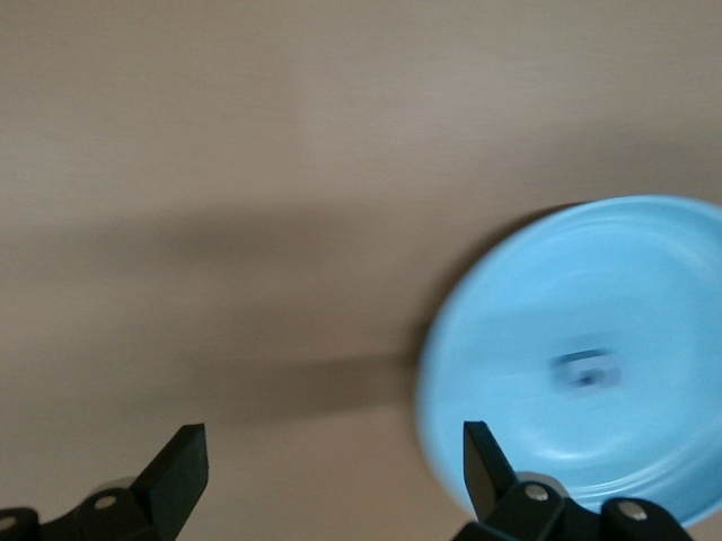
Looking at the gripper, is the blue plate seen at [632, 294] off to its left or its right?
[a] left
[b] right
[b] right
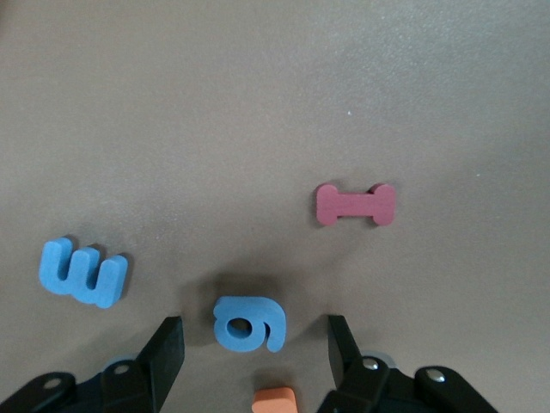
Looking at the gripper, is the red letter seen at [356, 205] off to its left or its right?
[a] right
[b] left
[a] right
